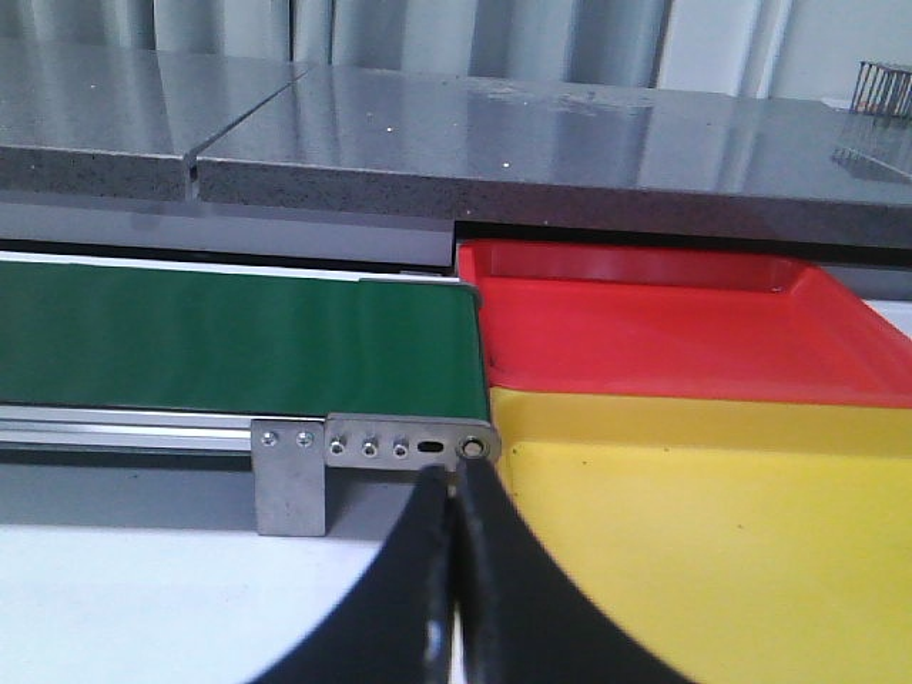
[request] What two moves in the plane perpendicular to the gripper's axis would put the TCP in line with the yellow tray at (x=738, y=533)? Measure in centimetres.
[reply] right: 14.3 / down: 15.8
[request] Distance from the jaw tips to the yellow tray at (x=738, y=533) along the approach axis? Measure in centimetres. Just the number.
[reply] 20.7
